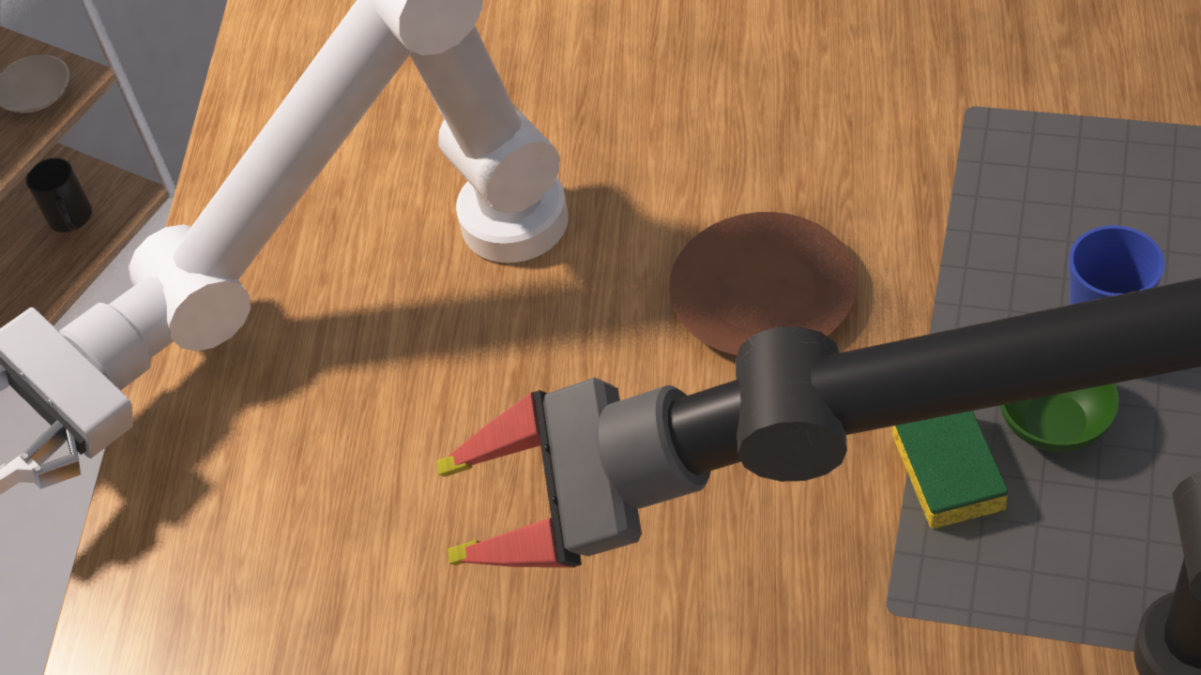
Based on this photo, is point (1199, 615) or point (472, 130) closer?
point (1199, 615)

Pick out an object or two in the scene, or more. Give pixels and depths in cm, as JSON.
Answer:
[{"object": "sponge", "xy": [950, 468], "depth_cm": 141.7}]

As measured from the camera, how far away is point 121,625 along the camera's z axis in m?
1.45

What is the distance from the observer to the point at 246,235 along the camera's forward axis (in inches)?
59.09

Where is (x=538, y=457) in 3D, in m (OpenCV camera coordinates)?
(-0.051, 0.099, 1.501)

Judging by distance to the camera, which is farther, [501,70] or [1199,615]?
[501,70]

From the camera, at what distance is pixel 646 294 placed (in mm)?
1593

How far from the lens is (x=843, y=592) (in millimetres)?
1394

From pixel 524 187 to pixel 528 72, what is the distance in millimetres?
245

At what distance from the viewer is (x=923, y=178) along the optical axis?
163.9 cm

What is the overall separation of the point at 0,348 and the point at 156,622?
256mm

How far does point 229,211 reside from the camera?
4.894ft

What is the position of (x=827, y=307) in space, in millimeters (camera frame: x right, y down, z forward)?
(192, -25, 1548)

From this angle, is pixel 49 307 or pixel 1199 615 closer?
pixel 1199 615

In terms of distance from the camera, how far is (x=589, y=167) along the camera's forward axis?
1693mm

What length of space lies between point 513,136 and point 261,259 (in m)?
0.29

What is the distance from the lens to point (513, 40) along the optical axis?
1.81 metres

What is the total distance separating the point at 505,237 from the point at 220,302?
0.829 feet
